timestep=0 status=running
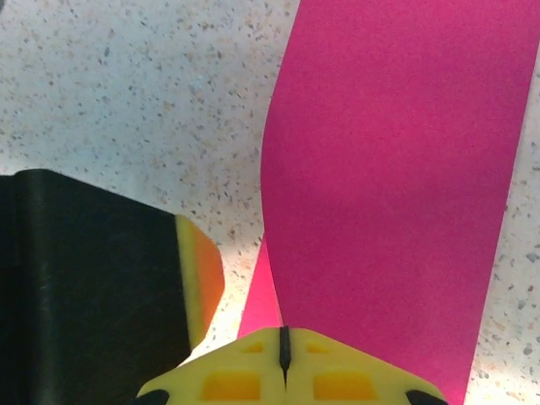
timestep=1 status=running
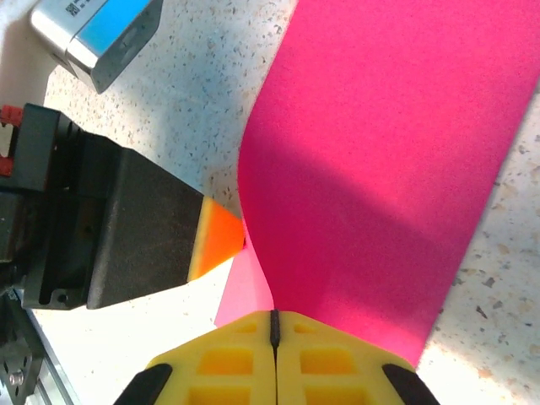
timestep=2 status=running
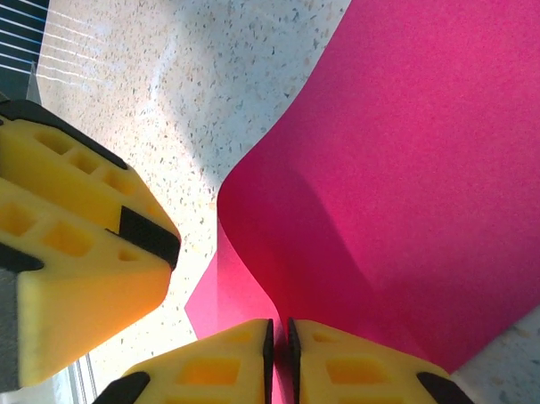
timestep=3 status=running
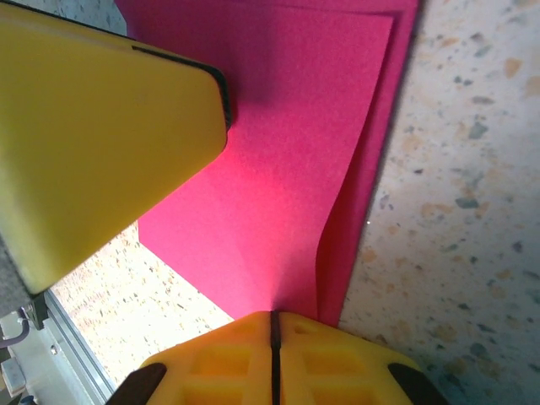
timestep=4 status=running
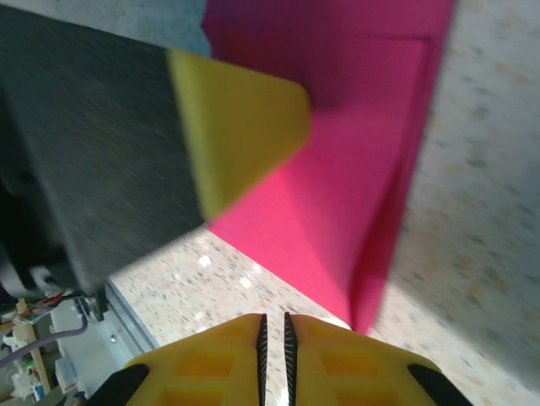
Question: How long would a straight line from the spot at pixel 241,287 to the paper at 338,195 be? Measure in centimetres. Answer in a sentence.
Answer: Taking depth into account, the spot at pixel 241,287 and the paper at 338,195 are 8.1cm apart.

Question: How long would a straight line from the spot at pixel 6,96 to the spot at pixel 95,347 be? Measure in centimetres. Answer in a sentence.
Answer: distance from the spot at pixel 6,96 to the spot at pixel 95,347 is roughly 51.8cm

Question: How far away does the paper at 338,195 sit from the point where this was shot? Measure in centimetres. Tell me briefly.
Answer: The paper at 338,195 sits 10.8cm from the camera.

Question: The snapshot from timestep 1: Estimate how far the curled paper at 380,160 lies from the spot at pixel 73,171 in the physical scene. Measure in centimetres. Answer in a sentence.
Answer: The direct distance between the spot at pixel 73,171 and the curled paper at 380,160 works out to 11.3cm.

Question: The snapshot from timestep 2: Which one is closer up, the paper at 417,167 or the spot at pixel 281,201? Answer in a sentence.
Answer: Measured from the camera, the closer of the paper at 417,167 and the spot at pixel 281,201 is the paper at 417,167.

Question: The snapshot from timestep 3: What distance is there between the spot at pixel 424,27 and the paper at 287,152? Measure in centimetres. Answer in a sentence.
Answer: The segment joining the spot at pixel 424,27 and the paper at 287,152 has a length of 3.5cm.

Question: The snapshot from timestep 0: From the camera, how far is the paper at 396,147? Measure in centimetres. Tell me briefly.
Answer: The paper at 396,147 sits 15.9cm from the camera.

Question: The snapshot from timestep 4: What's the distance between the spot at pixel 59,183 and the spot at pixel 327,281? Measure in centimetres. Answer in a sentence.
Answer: The distance from the spot at pixel 59,183 to the spot at pixel 327,281 is 9.1cm.

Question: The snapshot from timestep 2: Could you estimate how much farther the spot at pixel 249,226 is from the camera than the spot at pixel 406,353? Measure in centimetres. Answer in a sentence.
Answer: The depth of the spot at pixel 249,226 exceeds that of the spot at pixel 406,353 by 5.0cm.

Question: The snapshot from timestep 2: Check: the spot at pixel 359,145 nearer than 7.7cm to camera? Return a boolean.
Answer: false

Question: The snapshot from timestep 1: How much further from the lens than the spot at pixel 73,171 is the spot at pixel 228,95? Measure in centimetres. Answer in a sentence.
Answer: The spot at pixel 228,95 is more remote from the camera than the spot at pixel 73,171 by 6.1cm.

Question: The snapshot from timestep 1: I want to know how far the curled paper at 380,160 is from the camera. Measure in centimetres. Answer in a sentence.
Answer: Looking through the camera, the curled paper at 380,160 is about 12.6cm away.

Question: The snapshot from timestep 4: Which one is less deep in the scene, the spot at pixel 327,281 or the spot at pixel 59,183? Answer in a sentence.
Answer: Measured from the camera, the closer of the spot at pixel 327,281 and the spot at pixel 59,183 is the spot at pixel 59,183.

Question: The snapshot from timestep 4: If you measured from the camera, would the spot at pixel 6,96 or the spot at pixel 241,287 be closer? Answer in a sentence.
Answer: Depth-wise, of the spot at pixel 6,96 and the spot at pixel 241,287, the nearer is the spot at pixel 6,96.

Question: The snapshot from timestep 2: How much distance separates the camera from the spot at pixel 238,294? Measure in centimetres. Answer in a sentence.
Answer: Seen from the camera, the spot at pixel 238,294 lies at a depth of 14.7cm.

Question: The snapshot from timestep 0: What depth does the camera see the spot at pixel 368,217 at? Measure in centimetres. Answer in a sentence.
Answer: The z-distance from the camera to the spot at pixel 368,217 is 15.8cm.

